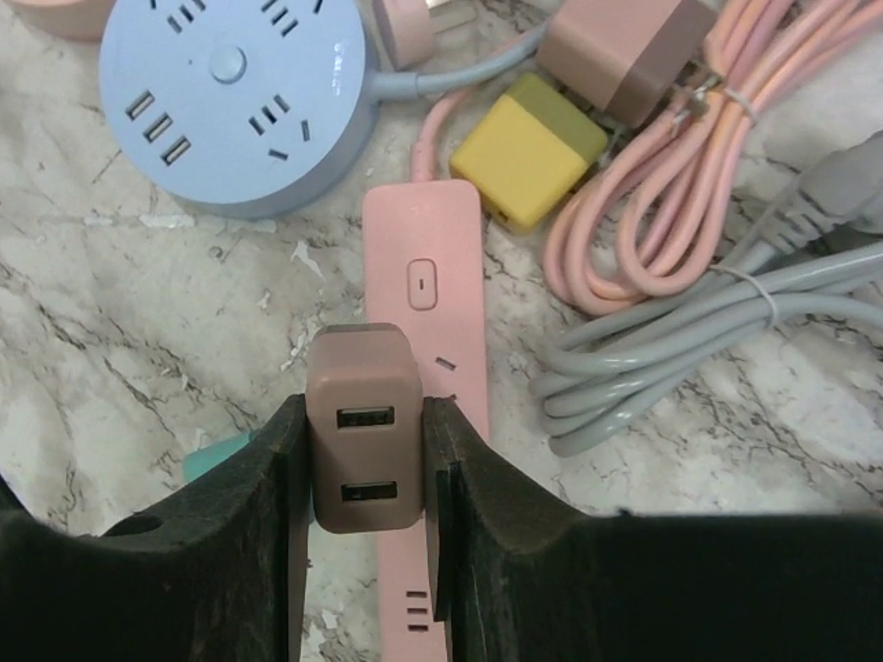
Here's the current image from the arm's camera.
Check this for me: is the yellow cube at pixel (536, 144) wider than 9 cm?
no
Going from the pink power strip at pixel (422, 217) to the yellow cube at pixel (536, 144), what are the camera-frame left/right, up/down and forward/back distances?
right 4.0 cm, up 2.5 cm, back 0.6 cm
